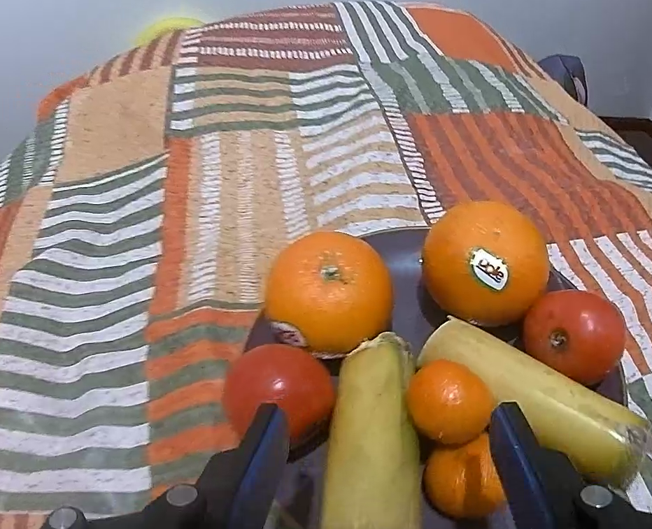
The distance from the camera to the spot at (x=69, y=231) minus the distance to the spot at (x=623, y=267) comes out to 2.5 in.
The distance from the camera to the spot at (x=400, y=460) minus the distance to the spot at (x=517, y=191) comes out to -6.2 in.
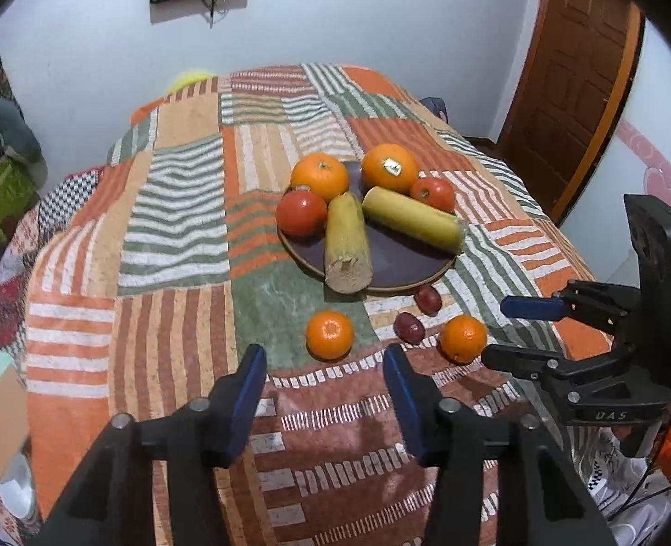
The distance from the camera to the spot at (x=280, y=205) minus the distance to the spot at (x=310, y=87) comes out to -10.3 in.
